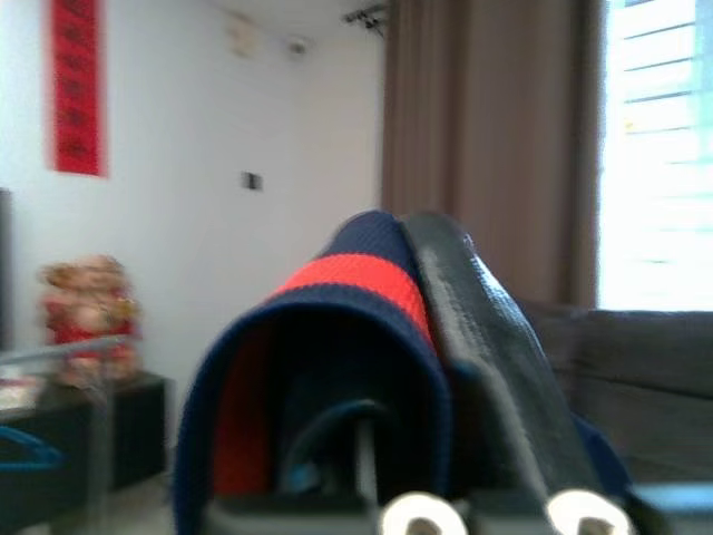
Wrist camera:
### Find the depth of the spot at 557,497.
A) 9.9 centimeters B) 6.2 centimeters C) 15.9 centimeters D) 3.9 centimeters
B

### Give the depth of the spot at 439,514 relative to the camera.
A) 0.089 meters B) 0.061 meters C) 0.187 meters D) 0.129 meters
B

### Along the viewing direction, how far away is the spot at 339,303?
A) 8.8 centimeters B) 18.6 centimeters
A

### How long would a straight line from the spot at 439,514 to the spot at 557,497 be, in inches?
0.7 inches

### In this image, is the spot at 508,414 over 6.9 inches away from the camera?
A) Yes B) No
B

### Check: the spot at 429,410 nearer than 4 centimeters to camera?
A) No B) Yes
A

